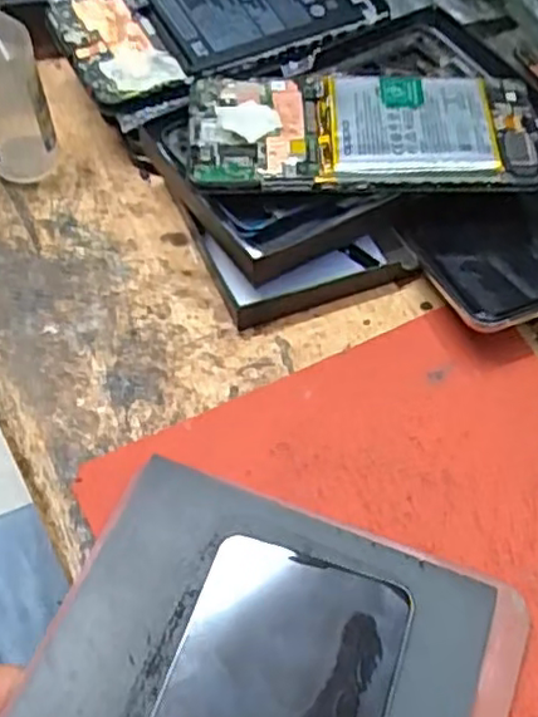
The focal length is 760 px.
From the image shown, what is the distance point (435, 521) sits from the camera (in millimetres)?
291

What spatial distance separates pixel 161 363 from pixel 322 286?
79 mm

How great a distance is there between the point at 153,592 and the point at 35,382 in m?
0.112

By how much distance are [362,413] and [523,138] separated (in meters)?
0.142

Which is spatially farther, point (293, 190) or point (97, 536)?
point (293, 190)

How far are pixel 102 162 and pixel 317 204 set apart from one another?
11.8 centimetres

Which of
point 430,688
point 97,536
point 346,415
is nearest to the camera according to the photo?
point 430,688

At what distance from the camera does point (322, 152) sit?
1.126 ft

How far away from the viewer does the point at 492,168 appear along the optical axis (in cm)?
32.9

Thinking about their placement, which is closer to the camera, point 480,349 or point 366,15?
point 480,349

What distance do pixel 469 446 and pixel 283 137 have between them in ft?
0.512

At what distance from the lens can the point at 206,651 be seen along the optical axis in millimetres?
250

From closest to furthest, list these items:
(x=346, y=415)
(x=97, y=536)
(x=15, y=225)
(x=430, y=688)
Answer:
(x=430, y=688) < (x=97, y=536) < (x=346, y=415) < (x=15, y=225)

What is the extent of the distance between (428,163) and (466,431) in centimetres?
11.4

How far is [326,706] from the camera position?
237mm

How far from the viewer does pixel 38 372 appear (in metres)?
0.332

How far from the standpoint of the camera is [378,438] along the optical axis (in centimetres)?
31.2

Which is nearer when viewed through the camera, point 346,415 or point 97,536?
point 97,536

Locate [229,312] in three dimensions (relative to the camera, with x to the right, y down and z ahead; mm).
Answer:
(-17, -20, 348)

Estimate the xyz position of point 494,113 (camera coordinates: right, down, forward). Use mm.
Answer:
(102, -108, 351)

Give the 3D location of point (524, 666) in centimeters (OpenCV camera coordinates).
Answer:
(9.3, 11.1, 25.8)

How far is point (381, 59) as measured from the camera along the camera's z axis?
1.311ft

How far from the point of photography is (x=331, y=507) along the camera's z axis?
295mm
